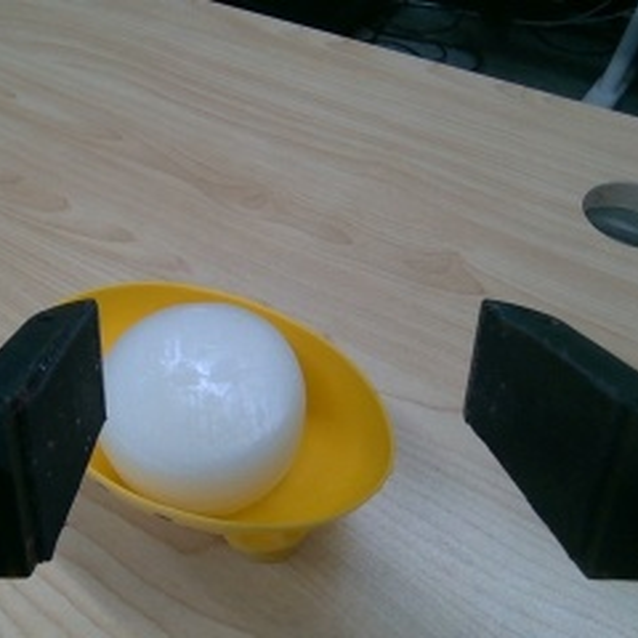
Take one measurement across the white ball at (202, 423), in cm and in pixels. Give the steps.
Actual span ≈ 6.4 cm
Edges: (200, 511), (207, 304)
Apparent span = sqrt((207 - 200)^2 + (511 - 304)^2) = 207 px
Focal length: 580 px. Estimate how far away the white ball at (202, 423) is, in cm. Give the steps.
Depth = focal length * actual span / apparent span = 580 * 6.4 / 207 = 17.9 cm
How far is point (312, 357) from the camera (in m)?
0.19
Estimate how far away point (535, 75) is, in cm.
145.8
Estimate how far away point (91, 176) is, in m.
0.34
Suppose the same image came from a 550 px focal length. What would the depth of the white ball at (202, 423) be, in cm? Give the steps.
Depth = focal length * actual span / apparent span = 550 * 6.4 / 207 = 17.0 cm
